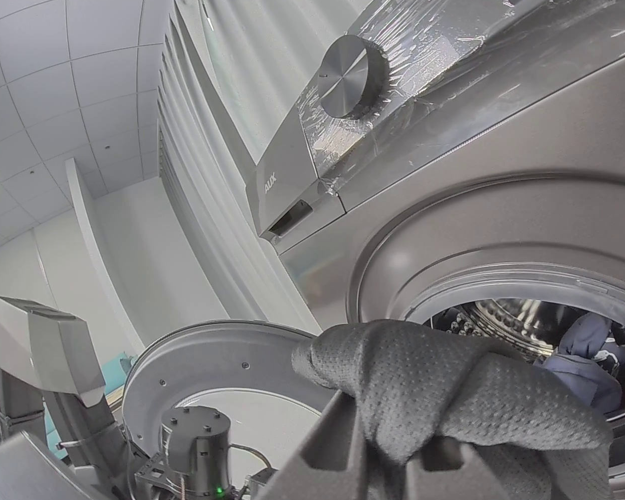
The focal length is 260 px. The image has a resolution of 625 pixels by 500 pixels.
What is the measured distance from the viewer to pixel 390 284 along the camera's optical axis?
0.25 metres

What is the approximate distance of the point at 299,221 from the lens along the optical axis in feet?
1.02

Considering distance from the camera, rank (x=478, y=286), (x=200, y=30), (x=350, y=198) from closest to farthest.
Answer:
(x=478, y=286) → (x=350, y=198) → (x=200, y=30)

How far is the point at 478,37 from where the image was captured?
84mm

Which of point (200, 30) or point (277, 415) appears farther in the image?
point (200, 30)

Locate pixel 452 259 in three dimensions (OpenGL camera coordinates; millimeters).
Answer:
(107, -8, -181)

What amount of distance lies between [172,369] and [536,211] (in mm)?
421

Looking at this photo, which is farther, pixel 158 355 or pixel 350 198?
pixel 158 355

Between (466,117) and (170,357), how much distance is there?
40.3 centimetres

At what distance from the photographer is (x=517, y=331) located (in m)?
0.47

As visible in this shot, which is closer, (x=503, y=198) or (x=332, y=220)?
(x=503, y=198)

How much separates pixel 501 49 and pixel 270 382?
38.4 centimetres

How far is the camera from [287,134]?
10.30 inches

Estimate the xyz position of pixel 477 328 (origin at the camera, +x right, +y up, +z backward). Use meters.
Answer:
(0.359, -0.184, -0.493)

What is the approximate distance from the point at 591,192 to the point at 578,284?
5.9cm

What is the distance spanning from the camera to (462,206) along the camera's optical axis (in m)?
0.15

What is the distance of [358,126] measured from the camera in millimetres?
171

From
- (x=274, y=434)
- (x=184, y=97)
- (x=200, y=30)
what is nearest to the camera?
(x=274, y=434)

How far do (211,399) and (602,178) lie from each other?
17.32 inches

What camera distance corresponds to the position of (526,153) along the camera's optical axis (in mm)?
99

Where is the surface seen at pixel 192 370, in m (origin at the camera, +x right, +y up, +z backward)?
(-0.161, -0.154, -0.321)

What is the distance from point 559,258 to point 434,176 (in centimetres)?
9.8

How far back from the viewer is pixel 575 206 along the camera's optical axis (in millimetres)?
93
